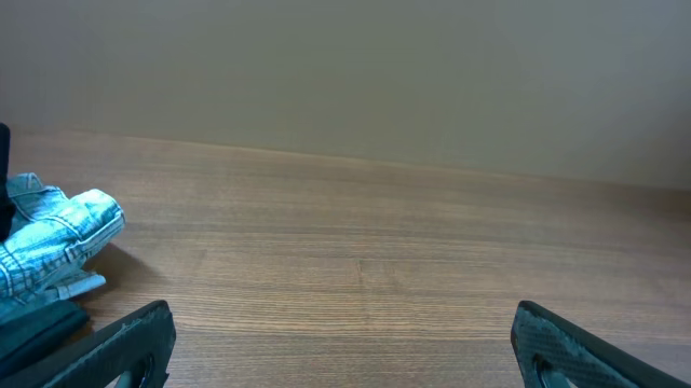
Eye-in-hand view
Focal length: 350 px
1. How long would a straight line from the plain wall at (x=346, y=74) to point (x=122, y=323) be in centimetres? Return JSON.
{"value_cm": 52.5}
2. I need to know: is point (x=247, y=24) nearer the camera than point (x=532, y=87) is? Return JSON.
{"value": true}
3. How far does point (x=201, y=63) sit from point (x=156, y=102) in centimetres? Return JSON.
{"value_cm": 10.2}
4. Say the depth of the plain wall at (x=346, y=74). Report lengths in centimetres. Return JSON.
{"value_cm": 55.1}
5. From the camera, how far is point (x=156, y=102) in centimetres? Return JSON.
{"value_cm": 55.0}
